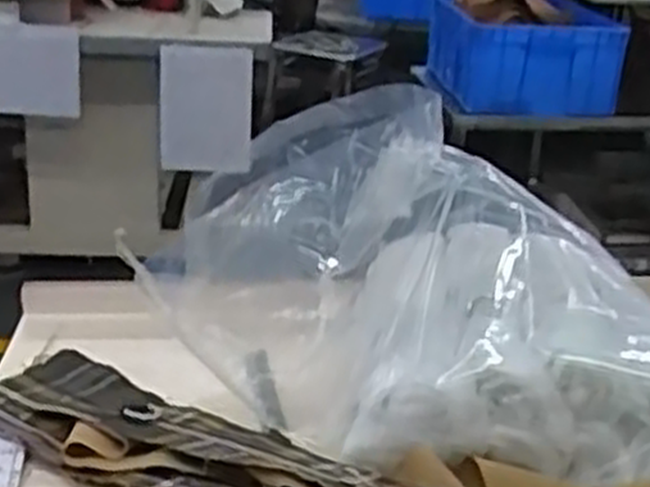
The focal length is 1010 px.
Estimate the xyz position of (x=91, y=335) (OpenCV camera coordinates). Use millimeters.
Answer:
(-171, 67, 747)

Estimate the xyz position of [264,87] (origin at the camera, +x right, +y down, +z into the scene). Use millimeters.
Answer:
(-161, -417, 2705)

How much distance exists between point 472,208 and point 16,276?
200.1 centimetres

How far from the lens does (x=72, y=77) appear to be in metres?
2.087

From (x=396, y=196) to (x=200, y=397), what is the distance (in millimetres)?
184

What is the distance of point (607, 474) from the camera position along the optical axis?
22.43 inches

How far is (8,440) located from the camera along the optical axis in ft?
2.005

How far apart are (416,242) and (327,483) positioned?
0.246 metres

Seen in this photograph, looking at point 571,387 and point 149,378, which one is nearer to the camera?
point 571,387

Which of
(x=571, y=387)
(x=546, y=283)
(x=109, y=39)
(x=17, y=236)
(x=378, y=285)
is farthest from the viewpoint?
(x=17, y=236)

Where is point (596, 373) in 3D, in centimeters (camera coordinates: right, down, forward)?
(15.3, 7.3, 57.1)

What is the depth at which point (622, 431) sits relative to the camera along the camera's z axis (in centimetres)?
58.0

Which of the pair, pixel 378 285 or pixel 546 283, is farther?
pixel 378 285

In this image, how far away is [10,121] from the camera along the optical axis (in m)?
2.191

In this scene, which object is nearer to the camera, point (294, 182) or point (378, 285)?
point (294, 182)

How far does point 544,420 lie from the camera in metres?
0.574

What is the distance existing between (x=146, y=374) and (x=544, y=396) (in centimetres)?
27.2

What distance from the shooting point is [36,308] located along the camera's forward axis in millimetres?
784

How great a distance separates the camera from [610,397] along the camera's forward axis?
574mm

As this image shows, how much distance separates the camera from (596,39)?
2.042m

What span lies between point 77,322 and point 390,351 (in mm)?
270

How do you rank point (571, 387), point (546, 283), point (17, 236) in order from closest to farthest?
point (571, 387)
point (546, 283)
point (17, 236)

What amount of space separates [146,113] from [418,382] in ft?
5.882
